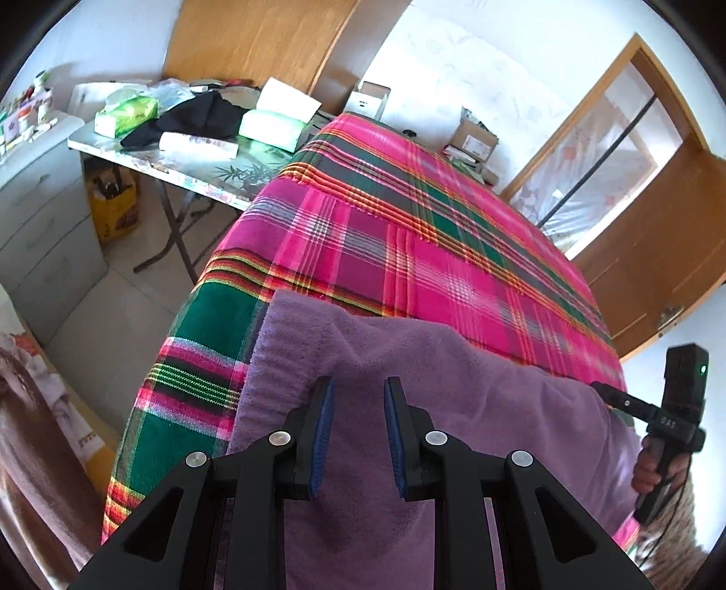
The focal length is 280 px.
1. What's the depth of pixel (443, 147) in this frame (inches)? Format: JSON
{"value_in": 48.2}
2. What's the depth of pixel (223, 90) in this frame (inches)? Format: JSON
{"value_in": 22.4}
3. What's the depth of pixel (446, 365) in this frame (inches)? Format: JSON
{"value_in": 5.6}
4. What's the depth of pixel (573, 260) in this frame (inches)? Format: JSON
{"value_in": 63.2}
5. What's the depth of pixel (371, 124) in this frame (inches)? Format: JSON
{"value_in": 16.8}
